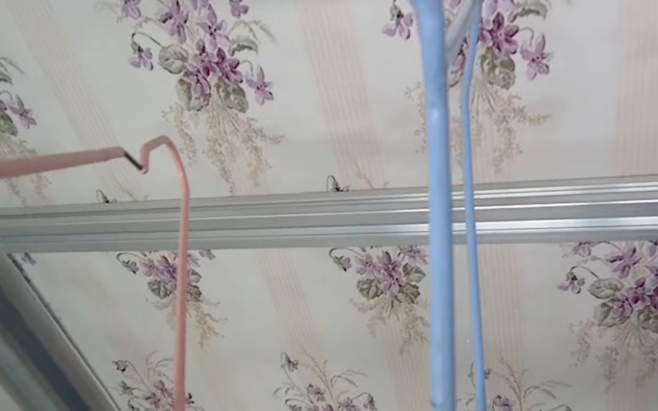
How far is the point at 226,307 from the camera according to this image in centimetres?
58.5

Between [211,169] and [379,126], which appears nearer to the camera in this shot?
[379,126]

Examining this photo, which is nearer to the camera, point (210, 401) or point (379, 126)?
point (379, 126)

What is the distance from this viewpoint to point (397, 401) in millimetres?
555

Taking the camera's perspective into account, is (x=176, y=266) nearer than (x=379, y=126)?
No

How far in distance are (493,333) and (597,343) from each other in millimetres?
94

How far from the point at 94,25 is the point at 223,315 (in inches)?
10.51

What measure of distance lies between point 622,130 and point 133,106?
39.0cm

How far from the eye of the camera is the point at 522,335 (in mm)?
458

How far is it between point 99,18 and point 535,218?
35.8 centimetres

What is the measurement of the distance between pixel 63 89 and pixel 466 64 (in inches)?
13.48

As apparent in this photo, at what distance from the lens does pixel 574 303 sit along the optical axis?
0.42 metres

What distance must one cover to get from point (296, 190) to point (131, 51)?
0.16m

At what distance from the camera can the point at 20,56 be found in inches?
20.48

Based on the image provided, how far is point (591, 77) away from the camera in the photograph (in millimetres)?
348

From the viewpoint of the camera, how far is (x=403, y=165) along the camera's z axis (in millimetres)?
432

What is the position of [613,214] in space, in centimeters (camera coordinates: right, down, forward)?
(19.0, 0.4, 33.2)

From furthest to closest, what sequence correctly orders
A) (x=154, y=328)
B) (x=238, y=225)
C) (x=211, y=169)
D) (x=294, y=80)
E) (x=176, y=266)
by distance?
1. (x=154, y=328)
2. (x=176, y=266)
3. (x=211, y=169)
4. (x=238, y=225)
5. (x=294, y=80)

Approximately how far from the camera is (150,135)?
0.52 metres

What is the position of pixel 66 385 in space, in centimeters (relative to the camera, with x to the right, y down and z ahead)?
(-7.3, 5.0, 16.8)

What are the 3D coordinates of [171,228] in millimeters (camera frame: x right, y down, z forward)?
(-125, 22, 488)

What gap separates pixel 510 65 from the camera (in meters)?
0.37

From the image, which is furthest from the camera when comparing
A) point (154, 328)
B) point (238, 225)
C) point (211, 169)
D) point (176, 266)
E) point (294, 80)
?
point (154, 328)
